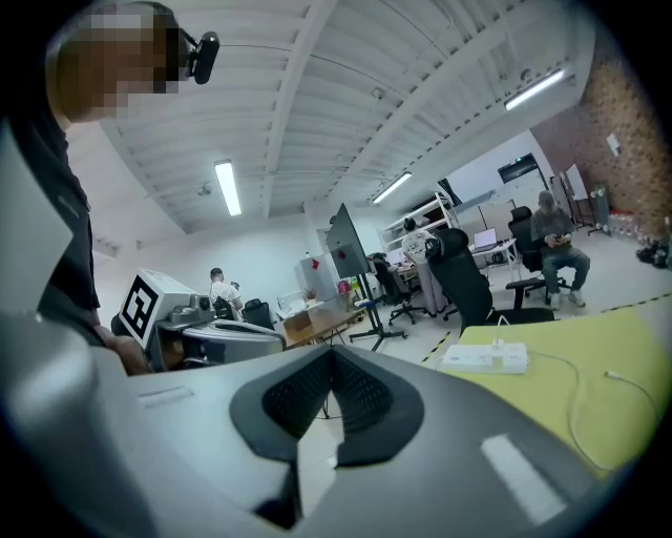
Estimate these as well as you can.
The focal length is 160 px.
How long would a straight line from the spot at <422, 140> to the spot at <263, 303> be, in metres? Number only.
4.28
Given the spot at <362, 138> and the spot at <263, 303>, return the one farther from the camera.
spot at <263, 303>
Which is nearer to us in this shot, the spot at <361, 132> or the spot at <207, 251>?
spot at <361, 132>
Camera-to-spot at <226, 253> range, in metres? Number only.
2.72
